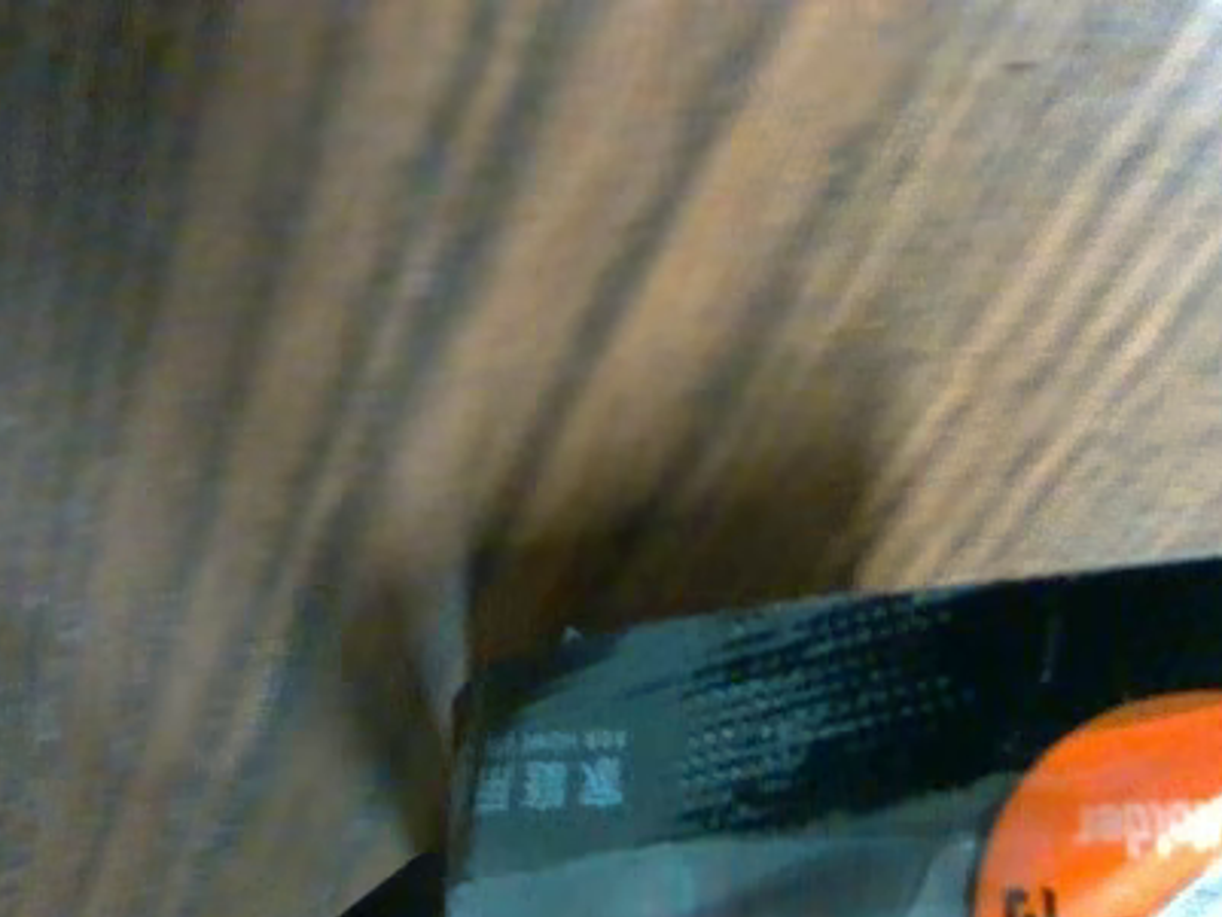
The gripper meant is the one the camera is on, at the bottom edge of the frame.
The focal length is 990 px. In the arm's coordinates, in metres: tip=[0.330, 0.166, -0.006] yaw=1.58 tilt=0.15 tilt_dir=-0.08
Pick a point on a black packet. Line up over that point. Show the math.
Black packet: at (915, 824)
Where the gripper would land: (721, 875)
Gap right in the image ≈ 0.011 m
Gap up in the image ≈ 0.037 m
Image right, in the arm's axes = (cos(yaw), sin(yaw)) = (cos(1.58), sin(1.58)) = (-0.009, 1.000)
Image up, in the arm's axes = (-sin(yaw), cos(yaw)) = (-1.000, -0.009)
Move = gap right × image right + gap up × image up = 0.011 × (-0.009, 1.000) + 0.037 × (-1.000, -0.009) = (-0.037, 0.011) m
Goal = tip + move = (0.330, 0.166) + (-0.037, 0.011) = (0.293, 0.177) m
Distance to move = √((-0.037)² + 0.011²) = 0.039 m
Lined up before moving (within 0.02 m)? 0.039 ≥ 0.02, so no
